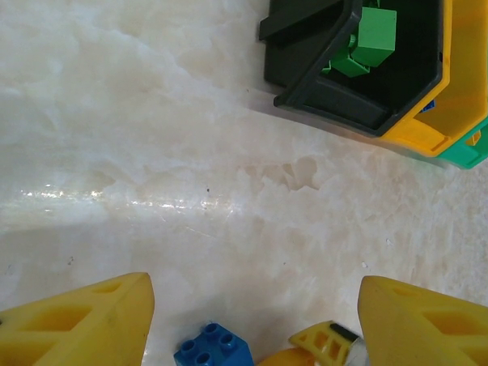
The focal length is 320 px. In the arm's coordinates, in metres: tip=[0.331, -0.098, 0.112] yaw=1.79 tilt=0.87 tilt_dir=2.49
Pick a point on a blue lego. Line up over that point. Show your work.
Blue lego: at (212, 350)
Spot straight below the gripper: (130, 246)
Gap right in the image: about 0.043 m
Gap up in the image: about -0.062 m
Image right, in the arm's axes = (cos(yaw), sin(yaw)) = (cos(1.79), sin(1.79)) = (-0.217, 0.976)
Image up, in the arm's axes = (-sin(yaw), cos(yaw)) = (-0.976, -0.217)
Move = gap right * image right + gap up * image up = 0.043 * (-0.217, 0.976) + (-0.062) * (-0.976, -0.217) = (0.051, 0.055) m
New position = tip + move = (0.331, -0.098) + (0.051, 0.055) = (0.382, -0.043) m
Length of the move = sqrt(0.051^2 + 0.055^2) = 0.075 m
Lined up to begin with (within 0.02 m)? 0.075 >= 0.02, so no
